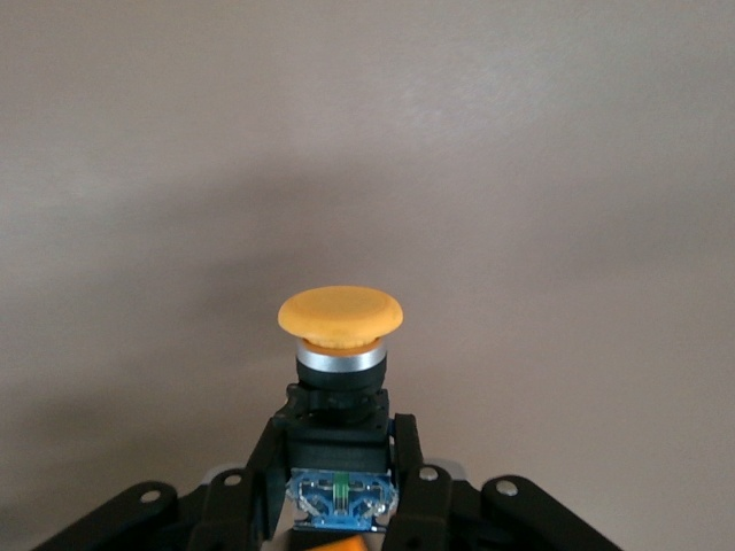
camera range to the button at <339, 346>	14 centimeters
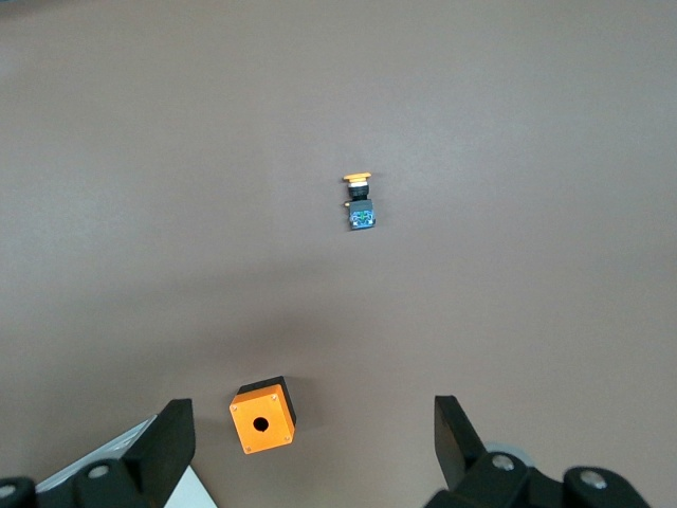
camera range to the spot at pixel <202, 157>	60 centimeters
